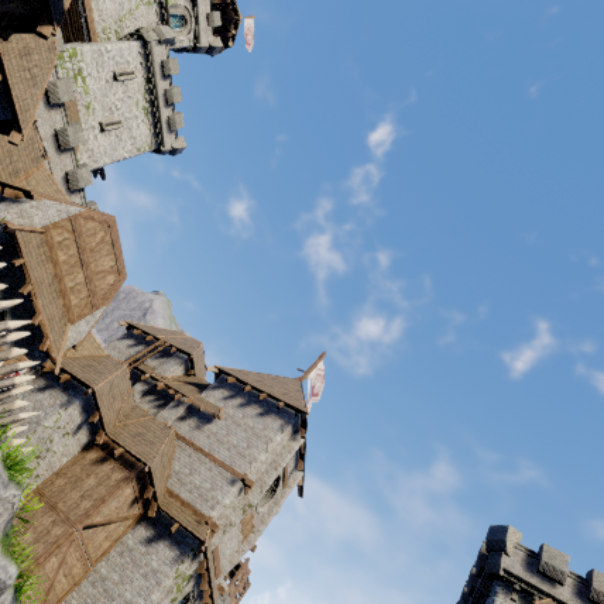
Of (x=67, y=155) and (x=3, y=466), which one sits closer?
(x=3, y=466)

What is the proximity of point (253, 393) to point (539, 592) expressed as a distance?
19.7 m

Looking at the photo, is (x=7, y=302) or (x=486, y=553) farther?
(x=486, y=553)

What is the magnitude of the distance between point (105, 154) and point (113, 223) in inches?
986

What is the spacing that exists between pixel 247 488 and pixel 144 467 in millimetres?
6349

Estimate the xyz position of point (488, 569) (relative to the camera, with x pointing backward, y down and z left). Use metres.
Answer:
(-29.85, 16.02, -10.97)

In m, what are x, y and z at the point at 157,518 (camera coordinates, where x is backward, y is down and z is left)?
(-21.52, 10.33, 7.03)

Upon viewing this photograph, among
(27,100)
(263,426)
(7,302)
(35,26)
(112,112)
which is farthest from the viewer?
(112,112)

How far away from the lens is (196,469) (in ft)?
78.4

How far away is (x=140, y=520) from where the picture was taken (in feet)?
70.0

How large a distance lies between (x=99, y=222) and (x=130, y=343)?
53.9ft

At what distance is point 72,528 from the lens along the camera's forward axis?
57.7 ft

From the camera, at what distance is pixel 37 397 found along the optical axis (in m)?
19.3

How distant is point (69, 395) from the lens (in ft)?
64.1

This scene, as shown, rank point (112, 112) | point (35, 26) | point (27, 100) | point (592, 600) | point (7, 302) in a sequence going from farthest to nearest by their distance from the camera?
1. point (112, 112)
2. point (592, 600)
3. point (27, 100)
4. point (35, 26)
5. point (7, 302)

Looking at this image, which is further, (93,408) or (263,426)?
(263,426)

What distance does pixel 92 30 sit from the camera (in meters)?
35.8

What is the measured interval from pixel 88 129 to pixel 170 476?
96.8 feet

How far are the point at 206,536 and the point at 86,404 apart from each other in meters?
8.08

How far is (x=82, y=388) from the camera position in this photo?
19.9 metres

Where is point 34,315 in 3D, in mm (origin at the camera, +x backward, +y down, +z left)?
(-16316, 523, 10349)

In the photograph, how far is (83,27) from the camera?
35.3 metres

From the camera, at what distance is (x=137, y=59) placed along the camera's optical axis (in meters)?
38.3
